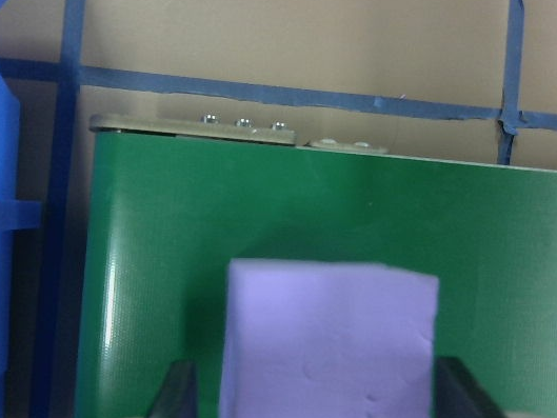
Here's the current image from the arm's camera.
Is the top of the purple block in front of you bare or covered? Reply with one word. Bare
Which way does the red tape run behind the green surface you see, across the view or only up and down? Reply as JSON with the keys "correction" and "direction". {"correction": "The tape is blue, not red", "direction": "both across and up and down"}
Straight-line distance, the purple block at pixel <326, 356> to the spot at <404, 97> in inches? The distance is about 6.6 inches.
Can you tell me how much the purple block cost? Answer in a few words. Can't tell from the photo.
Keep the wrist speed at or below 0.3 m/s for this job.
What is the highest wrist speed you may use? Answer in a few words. 0.3 m/s
